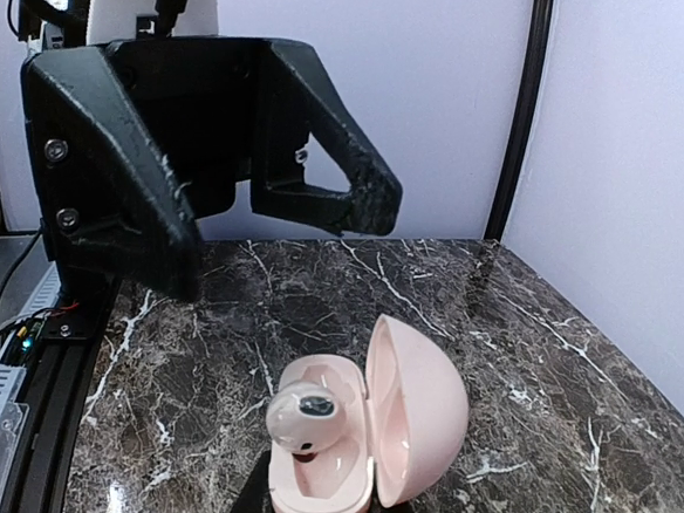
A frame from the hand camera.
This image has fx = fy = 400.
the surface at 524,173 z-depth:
77 cm
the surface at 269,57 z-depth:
12 cm
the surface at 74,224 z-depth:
10 cm
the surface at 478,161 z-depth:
78 cm
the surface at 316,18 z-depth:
57 cm
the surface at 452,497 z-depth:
29 cm
